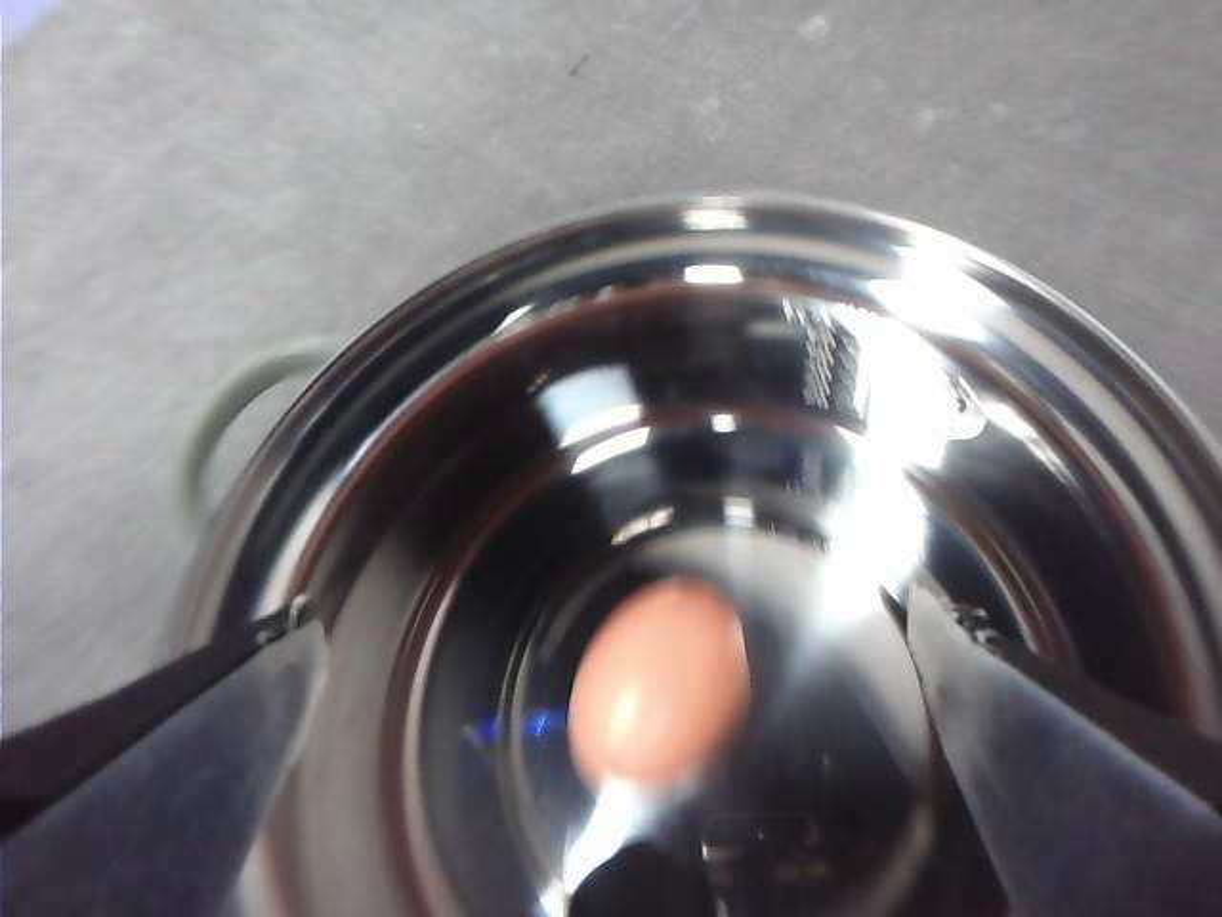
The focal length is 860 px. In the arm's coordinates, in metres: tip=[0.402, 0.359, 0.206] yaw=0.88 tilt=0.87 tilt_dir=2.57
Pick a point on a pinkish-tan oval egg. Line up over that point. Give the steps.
Pinkish-tan oval egg: at (659, 681)
Where the gripper would land: (675, 740)
Error right in the picture ≈ -0.003 m
Error up in the picture ≈ 0.014 m
Picture right, in the arm's axes = (cos(yaw), sin(yaw)) = (cos(0.88), sin(0.88)) = (0.637, 0.771)
Picture up, in the arm's axes = (-sin(yaw), cos(yaw)) = (-0.771, 0.637)
Move = error right · picture right + error up · picture up = -0.003 · (0.637, 0.771) + 0.014 · (-0.771, 0.637) = (-0.013, 0.007) m
New position = tip + move = (0.402, 0.359) + (-0.013, 0.007) = (0.389, 0.366) m
Length of the move = √((-0.013)² + 0.007²) = 0.015 m
Already lined up (within 0.02 m)? 0.015 < 0.02, so yes
